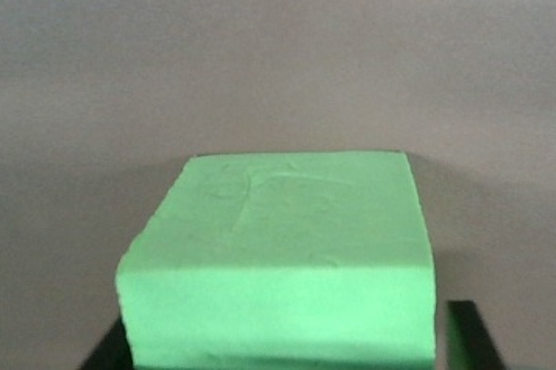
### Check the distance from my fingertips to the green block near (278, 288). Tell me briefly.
The distance separating the green block near (278, 288) from the fingertips is 2.2 in.

